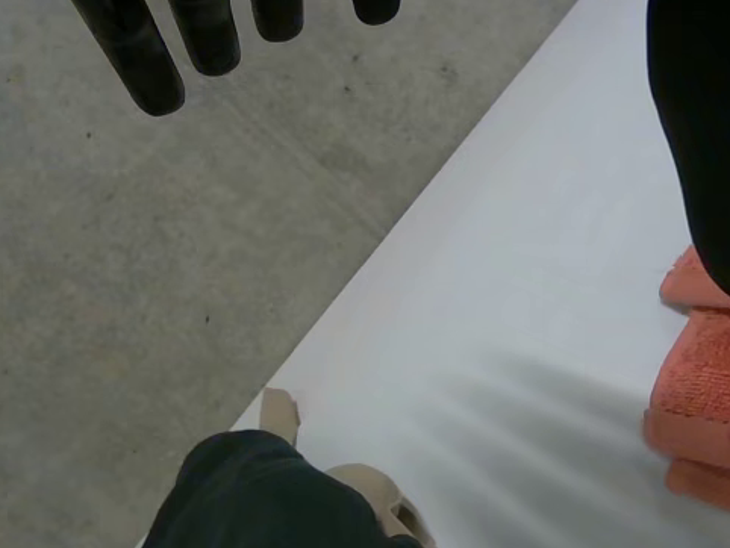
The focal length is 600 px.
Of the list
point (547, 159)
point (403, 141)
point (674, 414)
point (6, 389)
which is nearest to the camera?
point (674, 414)

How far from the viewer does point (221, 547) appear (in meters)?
0.30

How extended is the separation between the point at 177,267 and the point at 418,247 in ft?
0.87

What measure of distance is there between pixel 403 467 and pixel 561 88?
0.43 metres

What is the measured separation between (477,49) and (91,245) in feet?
1.71

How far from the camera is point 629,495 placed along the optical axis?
23.4 cm

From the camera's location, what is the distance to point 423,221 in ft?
2.14

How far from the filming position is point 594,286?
13.24 inches

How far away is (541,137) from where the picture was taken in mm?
548

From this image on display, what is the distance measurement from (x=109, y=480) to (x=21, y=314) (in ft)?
0.65

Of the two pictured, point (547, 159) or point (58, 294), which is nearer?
point (547, 159)

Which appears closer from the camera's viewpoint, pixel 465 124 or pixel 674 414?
pixel 674 414

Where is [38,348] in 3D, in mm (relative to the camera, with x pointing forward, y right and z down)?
(619, -330, 76)

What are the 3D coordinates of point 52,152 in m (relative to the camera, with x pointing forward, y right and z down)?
(0.607, -0.316, -0.124)

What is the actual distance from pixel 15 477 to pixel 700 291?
0.65 m

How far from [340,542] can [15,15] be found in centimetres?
60.1

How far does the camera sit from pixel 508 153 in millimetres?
586

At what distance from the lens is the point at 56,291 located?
24.40 inches

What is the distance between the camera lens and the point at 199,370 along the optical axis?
26.48 inches

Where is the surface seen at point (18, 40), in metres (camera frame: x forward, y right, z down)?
(0.589, -0.342, -0.232)

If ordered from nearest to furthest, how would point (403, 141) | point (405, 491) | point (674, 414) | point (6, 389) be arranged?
point (674, 414) → point (405, 491) → point (6, 389) → point (403, 141)

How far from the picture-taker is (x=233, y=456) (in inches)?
17.20
